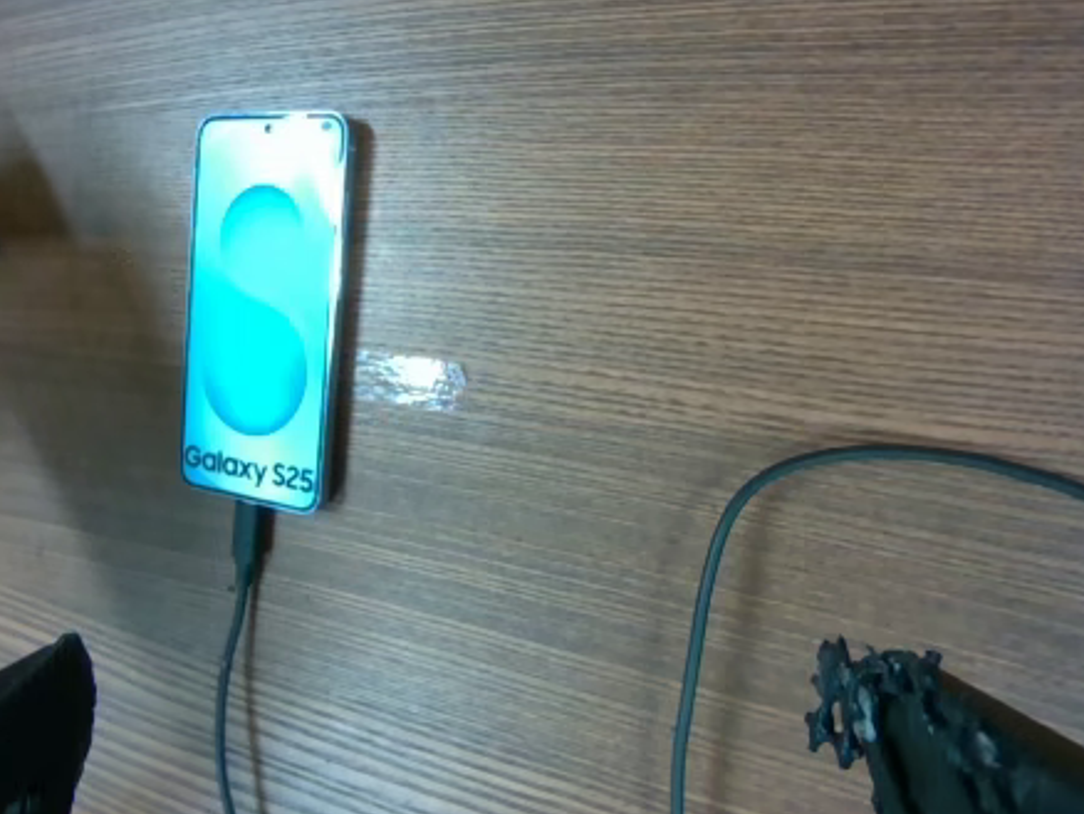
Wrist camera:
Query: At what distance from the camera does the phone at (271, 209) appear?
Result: About 11.7 inches.
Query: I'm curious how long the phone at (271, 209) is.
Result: About 5.7 inches.
